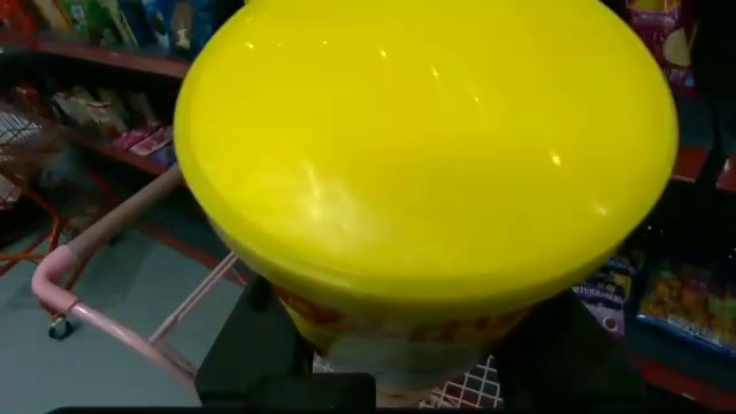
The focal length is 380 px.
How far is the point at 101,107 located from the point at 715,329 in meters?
2.021

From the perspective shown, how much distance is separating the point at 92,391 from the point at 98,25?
124.2cm

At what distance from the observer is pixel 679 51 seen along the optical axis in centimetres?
53.2

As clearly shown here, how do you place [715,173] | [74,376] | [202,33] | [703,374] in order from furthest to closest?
[74,376]
[202,33]
[703,374]
[715,173]

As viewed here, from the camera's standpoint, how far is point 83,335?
1.507 m

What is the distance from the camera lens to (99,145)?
4.929 ft

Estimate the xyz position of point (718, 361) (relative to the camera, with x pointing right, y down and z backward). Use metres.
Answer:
(0.598, 0.249, -0.644)

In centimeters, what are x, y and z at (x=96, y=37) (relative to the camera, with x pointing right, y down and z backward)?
(-83.6, -54.8, -112.5)

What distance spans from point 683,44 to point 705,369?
53.4 centimetres

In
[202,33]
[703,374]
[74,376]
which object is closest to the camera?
[703,374]

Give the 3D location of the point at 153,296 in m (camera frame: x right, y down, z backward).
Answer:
(-0.923, 0.341, -1.587)

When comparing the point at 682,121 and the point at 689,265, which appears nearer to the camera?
the point at 682,121

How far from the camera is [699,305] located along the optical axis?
2.274ft

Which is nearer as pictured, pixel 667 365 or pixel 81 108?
pixel 667 365

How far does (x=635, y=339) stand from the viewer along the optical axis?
68.8cm

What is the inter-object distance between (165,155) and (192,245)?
425 mm

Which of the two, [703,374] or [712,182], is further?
[703,374]

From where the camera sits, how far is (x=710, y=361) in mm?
647

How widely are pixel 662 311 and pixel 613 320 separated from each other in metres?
0.087

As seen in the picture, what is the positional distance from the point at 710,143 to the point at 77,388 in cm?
187.8

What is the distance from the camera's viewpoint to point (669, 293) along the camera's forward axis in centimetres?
71.6

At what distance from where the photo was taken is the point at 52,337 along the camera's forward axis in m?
1.525

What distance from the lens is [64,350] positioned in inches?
58.26
